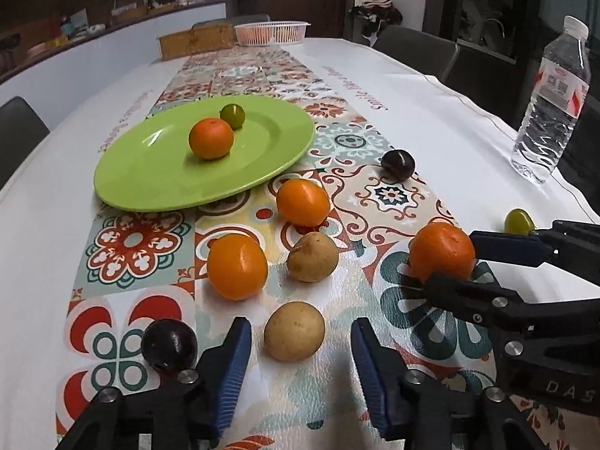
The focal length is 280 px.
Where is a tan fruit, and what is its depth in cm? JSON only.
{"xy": [312, 258], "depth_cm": 14.4}
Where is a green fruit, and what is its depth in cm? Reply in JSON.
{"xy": [517, 222], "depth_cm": 17.0}
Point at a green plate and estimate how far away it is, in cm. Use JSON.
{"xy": [148, 170], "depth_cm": 22.9}
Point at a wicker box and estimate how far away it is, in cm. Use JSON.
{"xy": [206, 38], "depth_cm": 69.2}
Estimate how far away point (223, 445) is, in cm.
10.2
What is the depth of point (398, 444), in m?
0.101
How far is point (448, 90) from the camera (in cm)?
46.0
